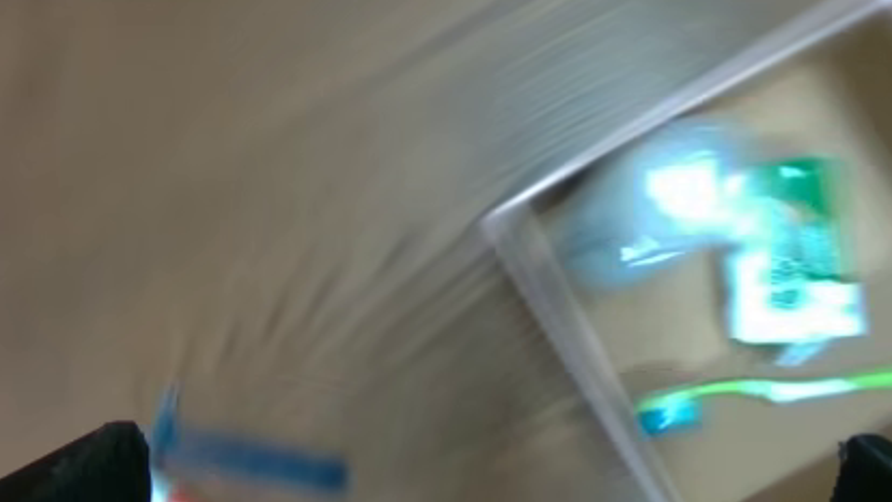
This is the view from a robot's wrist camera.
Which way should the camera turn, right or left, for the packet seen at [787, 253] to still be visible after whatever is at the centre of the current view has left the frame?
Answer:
right
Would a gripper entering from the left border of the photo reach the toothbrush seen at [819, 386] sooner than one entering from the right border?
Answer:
no
